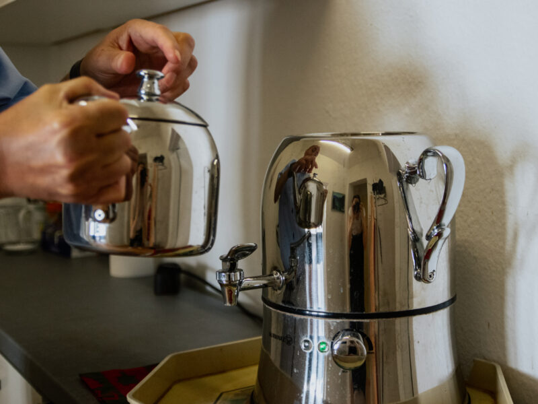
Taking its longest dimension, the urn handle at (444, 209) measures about 0.123 m.
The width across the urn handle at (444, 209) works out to 0.048 m.
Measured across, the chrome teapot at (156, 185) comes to 0.145 m.
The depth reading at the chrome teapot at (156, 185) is 0.681 m.
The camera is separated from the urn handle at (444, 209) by 0.743 m.
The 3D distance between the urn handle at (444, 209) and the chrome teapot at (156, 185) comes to 0.260 m.
